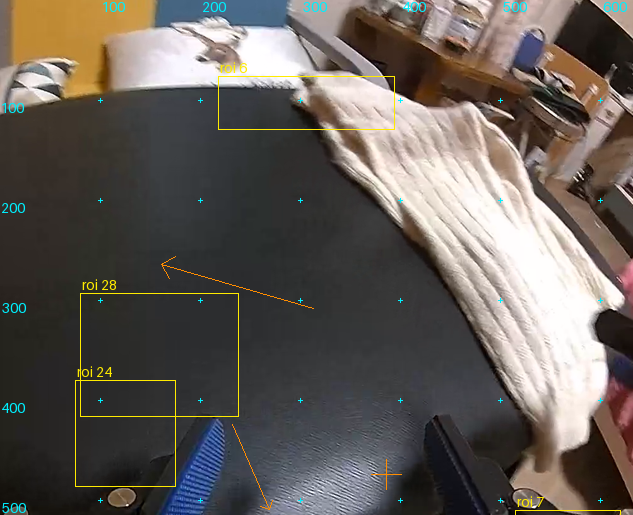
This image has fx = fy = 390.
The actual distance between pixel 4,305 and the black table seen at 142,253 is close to 11.8 centimeters.
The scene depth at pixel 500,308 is 30.3 centimeters.
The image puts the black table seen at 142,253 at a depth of 28.0 centimeters.
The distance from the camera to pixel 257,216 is 34.0 centimeters.
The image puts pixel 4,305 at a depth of 21.5 centimeters.
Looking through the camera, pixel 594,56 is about 163.9 centimeters away.
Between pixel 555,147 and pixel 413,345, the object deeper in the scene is pixel 555,147.
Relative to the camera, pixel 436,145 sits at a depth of 41.0 centimeters.
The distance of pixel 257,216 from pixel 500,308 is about 22.5 centimeters.
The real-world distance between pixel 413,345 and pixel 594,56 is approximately 244.6 centimeters.
